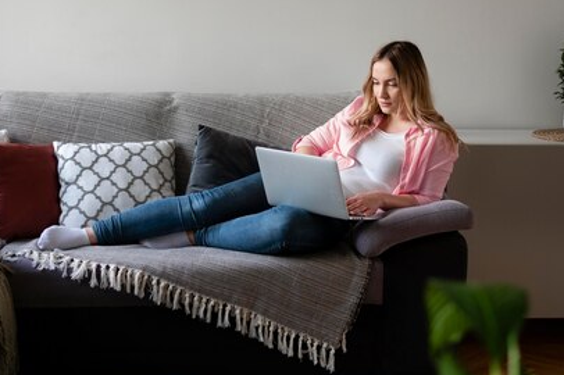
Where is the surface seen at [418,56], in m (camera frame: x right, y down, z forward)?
(0.44, -0.42, 3.48)

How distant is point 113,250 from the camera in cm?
321

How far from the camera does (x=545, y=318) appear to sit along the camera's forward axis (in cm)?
411

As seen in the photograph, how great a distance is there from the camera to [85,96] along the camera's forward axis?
375cm

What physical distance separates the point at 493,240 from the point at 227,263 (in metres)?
1.13

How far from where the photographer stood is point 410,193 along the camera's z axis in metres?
3.39

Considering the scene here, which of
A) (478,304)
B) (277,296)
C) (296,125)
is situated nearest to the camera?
(478,304)

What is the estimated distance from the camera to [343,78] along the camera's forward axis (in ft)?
13.5

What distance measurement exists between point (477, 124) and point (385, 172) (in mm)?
895

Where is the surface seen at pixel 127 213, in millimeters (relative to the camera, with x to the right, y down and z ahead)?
(-473, 78, 3347)

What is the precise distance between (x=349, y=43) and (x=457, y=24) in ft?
1.39

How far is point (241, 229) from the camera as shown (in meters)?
3.27

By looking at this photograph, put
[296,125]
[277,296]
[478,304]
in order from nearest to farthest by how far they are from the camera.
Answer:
1. [478,304]
2. [277,296]
3. [296,125]

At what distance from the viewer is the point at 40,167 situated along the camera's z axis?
351 cm

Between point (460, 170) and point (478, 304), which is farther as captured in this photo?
point (460, 170)

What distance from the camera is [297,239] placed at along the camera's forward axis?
3176 mm

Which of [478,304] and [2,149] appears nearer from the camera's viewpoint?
[478,304]

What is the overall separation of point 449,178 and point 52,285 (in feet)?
4.50

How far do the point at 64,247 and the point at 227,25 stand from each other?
3.92 ft

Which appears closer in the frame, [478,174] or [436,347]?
[436,347]

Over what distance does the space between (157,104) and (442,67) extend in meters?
1.13

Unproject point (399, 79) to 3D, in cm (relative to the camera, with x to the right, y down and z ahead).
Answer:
(37, -34, 346)

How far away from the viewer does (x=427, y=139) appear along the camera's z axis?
3388 mm
